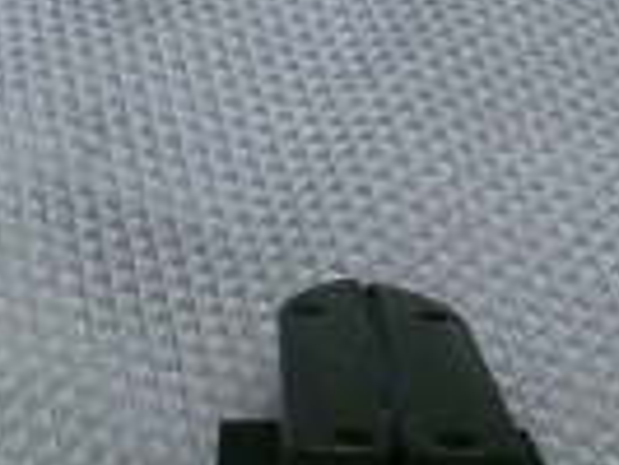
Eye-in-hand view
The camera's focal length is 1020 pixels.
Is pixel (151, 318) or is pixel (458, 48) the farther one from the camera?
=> Pixel (458, 48)
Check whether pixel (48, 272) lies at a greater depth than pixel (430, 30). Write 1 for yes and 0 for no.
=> 0
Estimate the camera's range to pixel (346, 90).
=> ~5.8 in
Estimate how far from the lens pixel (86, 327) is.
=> ~5.0 in
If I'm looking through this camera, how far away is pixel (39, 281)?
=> ~5.2 in
